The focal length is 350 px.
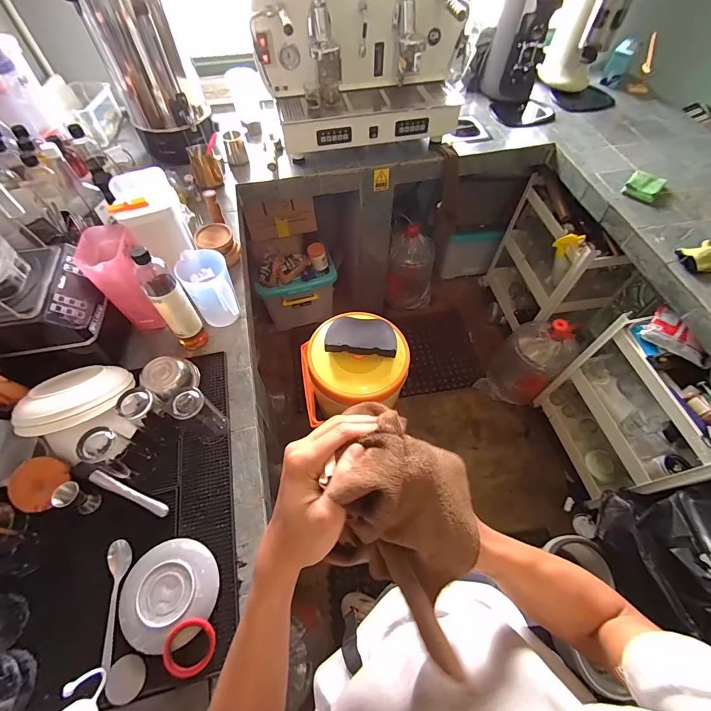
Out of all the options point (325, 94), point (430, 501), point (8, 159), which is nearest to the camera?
point (430, 501)

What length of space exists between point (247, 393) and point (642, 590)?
1.391 m

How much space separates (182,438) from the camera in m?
0.738

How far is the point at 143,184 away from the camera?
856 mm

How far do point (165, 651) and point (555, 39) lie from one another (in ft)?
8.287

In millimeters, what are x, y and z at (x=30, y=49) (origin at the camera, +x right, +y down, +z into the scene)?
(-1257, -1183, 1359)

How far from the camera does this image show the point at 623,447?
1318 mm

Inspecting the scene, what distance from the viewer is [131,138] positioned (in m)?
1.485

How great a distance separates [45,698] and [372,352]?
88.7cm

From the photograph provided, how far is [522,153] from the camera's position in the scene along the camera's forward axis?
157.9cm

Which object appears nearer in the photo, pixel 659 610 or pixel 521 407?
pixel 659 610

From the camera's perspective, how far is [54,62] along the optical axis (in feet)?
4.628

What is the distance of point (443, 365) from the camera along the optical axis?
204.2 centimetres

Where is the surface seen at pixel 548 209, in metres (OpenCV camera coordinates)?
(0.871, -0.662, 1.591)

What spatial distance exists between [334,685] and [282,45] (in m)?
1.638

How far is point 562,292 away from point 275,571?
1.679m

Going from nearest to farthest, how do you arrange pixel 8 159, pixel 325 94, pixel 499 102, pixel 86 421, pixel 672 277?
pixel 86 421, pixel 8 159, pixel 672 277, pixel 325 94, pixel 499 102

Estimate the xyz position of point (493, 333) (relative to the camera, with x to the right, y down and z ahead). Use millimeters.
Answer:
(850, -135, 2165)

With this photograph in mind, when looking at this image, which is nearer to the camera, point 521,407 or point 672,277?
point 672,277

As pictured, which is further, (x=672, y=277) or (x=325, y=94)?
(x=325, y=94)

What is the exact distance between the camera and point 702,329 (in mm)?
991

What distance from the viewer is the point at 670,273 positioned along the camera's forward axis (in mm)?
1057

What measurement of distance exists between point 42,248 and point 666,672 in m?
1.165
